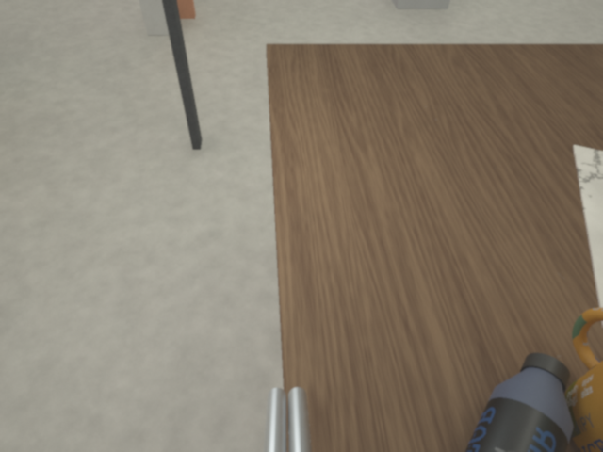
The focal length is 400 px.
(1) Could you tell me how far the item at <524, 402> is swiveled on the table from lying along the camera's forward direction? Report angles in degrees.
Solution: 36 deg
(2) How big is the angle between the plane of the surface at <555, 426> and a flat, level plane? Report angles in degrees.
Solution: 21 deg
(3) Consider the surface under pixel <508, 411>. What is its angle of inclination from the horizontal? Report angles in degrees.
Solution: 41 deg
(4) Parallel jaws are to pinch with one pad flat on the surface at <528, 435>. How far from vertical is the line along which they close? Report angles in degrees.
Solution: 7 deg
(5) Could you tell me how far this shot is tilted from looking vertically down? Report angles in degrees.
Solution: 42 deg
